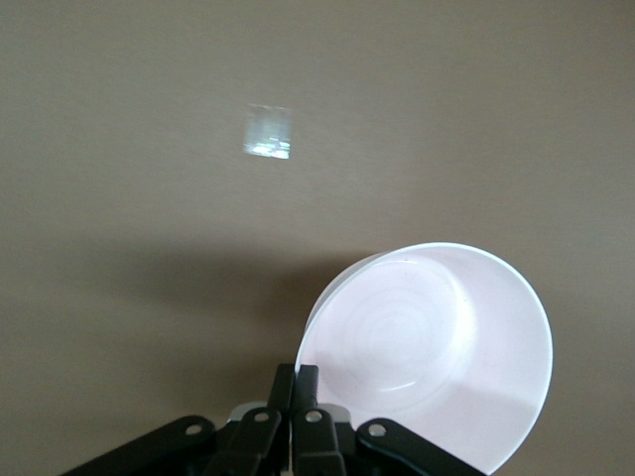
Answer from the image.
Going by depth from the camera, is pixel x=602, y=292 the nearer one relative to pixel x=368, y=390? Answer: Nope.
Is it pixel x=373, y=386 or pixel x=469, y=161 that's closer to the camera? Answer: Pixel x=373, y=386.
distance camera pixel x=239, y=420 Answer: Approximately 123 mm.
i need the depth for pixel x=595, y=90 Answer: Approximately 252 mm.
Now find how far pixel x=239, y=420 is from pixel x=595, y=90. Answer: Approximately 291 mm.
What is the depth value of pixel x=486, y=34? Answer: Approximately 241 mm.
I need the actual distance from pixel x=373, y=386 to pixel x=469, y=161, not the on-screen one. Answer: Approximately 151 mm.
